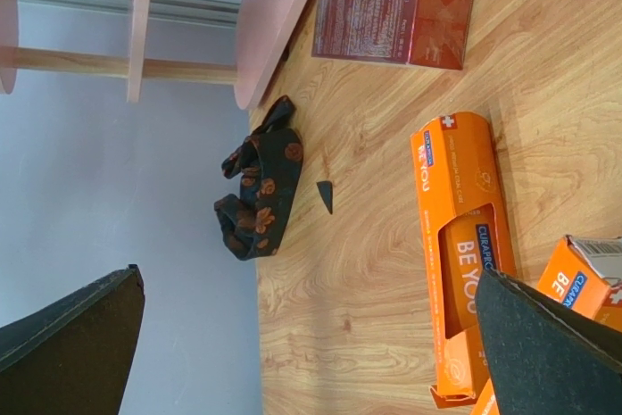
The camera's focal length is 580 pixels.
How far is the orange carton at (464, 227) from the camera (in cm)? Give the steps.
Actual span: about 15.6 cm
Endpoints: (455, 113), (478, 392)
Apparent span = sqrt((478 - 455)^2 + (392 - 113)^2) = 280 px
Distance = focal length * actual span / apparent span = 580 * 15.6 / 280 = 32.3 cm
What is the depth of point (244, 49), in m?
0.865
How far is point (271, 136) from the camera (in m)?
0.682
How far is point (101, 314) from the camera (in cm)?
12.2
